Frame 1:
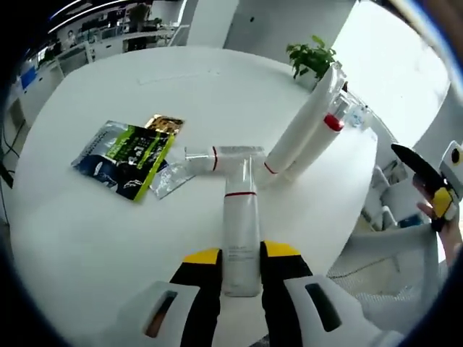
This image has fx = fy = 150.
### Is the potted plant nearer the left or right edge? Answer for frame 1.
right

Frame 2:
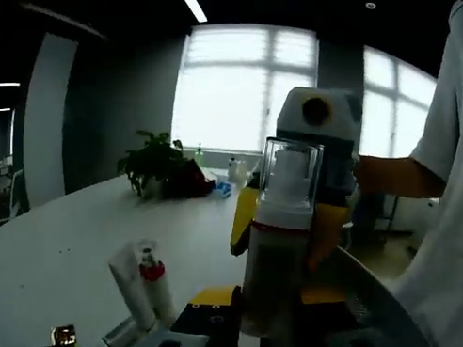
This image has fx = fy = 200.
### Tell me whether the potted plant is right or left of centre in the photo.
left

